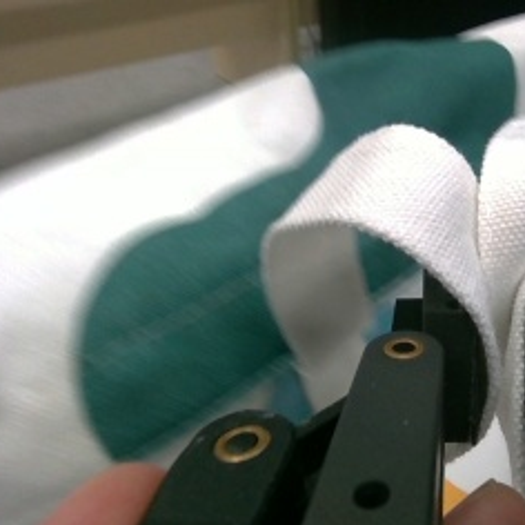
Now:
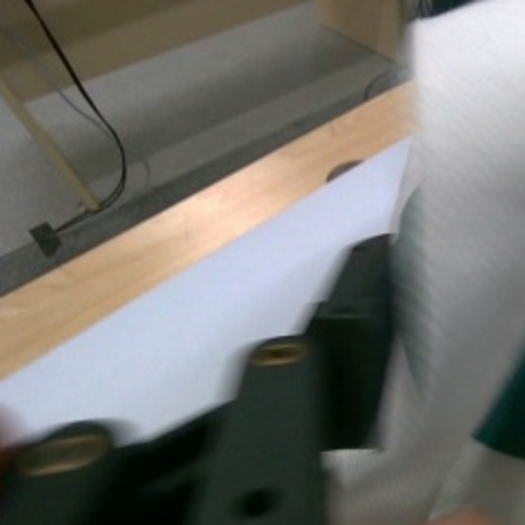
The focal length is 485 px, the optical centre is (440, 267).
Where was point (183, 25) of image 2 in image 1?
[56, 59]
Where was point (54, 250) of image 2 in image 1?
out of view
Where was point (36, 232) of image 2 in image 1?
out of view
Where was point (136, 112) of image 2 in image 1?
out of view
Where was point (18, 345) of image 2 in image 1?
out of view
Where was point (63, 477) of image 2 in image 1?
on the gripper
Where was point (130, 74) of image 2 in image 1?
out of view
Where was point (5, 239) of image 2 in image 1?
out of view
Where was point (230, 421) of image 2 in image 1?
on the gripper
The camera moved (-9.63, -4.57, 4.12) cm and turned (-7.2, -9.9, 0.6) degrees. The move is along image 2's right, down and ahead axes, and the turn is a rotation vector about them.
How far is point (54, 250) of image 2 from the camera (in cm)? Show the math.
Same point in image 1: out of view, so can't triangulate
Estimated depth ≈ 131.0 cm
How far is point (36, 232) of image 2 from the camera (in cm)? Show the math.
Same point in image 1: out of view, so can't triangulate
Estimated depth ≈ 132.6 cm
